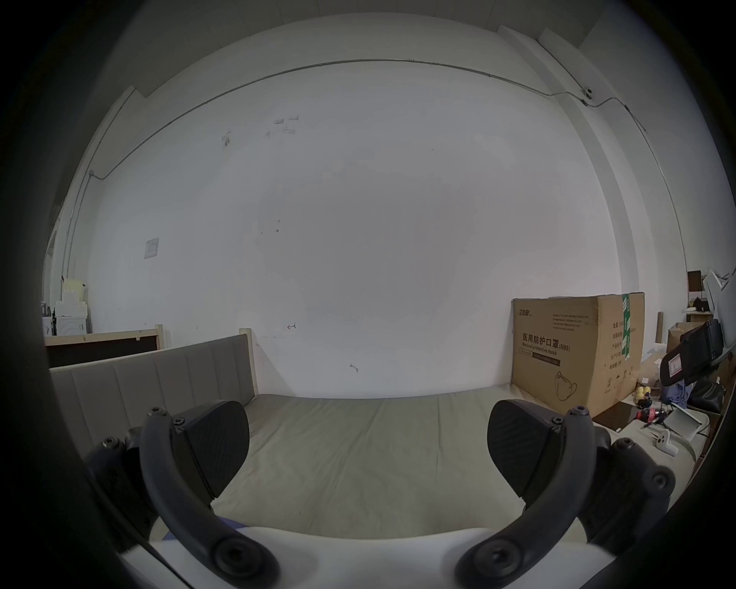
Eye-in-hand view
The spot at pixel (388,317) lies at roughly 111.4cm from the camera.
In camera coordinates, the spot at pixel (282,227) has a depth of 115.3cm.
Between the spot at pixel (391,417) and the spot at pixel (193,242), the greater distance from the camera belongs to the spot at pixel (193,242).
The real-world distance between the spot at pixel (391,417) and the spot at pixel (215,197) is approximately 172.8cm.
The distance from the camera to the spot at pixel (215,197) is 118.2cm.
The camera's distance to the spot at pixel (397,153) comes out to 114.5cm.
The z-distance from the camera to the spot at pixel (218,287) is 115.1cm.
